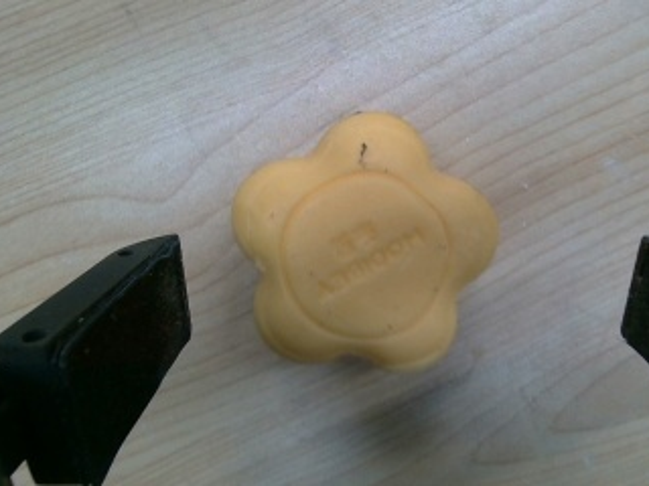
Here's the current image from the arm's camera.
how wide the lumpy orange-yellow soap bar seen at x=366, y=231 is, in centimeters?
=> 5.8 cm.
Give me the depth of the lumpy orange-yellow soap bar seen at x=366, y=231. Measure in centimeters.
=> 9.8 cm.
